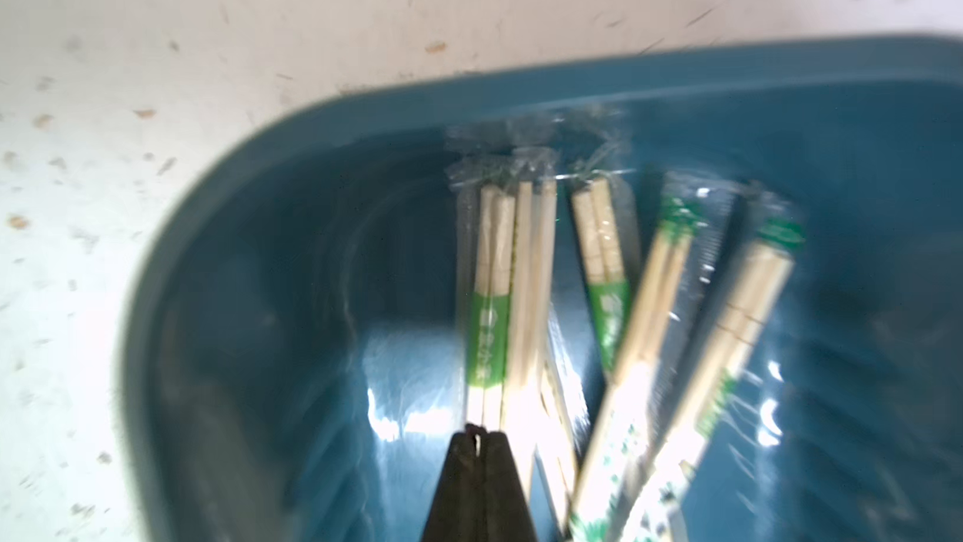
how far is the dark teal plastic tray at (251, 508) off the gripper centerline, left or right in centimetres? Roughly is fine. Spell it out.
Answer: Five centimetres to the left
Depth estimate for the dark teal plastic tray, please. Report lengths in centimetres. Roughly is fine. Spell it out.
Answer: Nine centimetres
